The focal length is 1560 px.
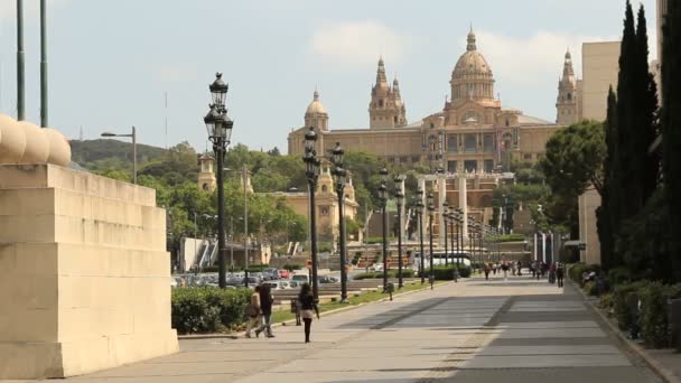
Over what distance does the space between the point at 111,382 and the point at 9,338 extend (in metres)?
1.69

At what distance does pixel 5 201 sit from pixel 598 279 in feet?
113

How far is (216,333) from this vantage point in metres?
33.0

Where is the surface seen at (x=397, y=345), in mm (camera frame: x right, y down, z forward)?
(1029, 2802, 28469)

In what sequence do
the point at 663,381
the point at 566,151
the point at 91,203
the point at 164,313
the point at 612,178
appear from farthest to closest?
the point at 566,151, the point at 612,178, the point at 164,313, the point at 91,203, the point at 663,381

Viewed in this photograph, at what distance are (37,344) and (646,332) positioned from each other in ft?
32.8

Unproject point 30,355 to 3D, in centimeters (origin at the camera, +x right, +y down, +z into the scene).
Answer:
(-421, 223, 2127)

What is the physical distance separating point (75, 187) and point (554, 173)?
56.7m

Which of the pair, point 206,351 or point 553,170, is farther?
point 553,170

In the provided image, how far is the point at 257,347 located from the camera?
28797 mm

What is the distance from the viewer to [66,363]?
70.4 ft

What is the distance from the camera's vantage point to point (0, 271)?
21438mm

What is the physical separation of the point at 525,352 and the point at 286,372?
526 centimetres

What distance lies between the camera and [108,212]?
23.9m

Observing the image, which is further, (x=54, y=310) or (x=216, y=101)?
(x=216, y=101)

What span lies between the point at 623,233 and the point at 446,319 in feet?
18.9

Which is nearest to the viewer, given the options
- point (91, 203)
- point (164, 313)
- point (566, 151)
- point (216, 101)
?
point (91, 203)

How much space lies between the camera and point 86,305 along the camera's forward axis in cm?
2253

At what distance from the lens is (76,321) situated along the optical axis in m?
22.1

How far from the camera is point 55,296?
840 inches

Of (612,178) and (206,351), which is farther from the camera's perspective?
(612,178)

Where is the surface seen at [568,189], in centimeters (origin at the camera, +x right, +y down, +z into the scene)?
(1125, -8, 7725)

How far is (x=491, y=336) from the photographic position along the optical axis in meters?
31.3
